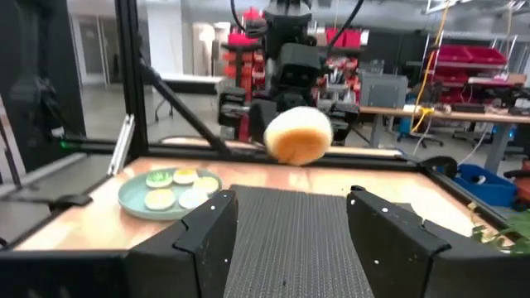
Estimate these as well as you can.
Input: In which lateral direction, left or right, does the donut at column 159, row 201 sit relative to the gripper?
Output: Compared with the jaws, the donut at column 159, row 201 is off to the left.
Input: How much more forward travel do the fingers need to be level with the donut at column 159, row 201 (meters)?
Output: The axial distance from the jaws to the donut at column 159, row 201 is 0.295 m.
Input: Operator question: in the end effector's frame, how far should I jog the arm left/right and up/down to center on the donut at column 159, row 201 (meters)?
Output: To line the gripper up with the donut at column 159, row 201 in its own frame, it should move 0.191 m to the left and 0.183 m down.
